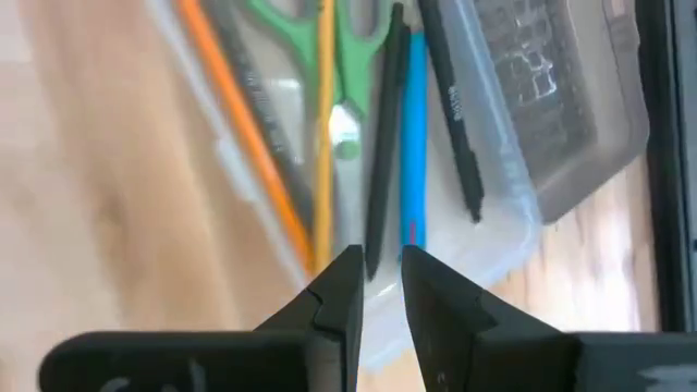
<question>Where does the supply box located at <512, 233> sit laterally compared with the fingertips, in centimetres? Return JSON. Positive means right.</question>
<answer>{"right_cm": 8.3}</answer>
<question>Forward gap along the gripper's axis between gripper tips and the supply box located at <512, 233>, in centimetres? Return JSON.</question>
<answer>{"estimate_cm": 8.8}</answer>
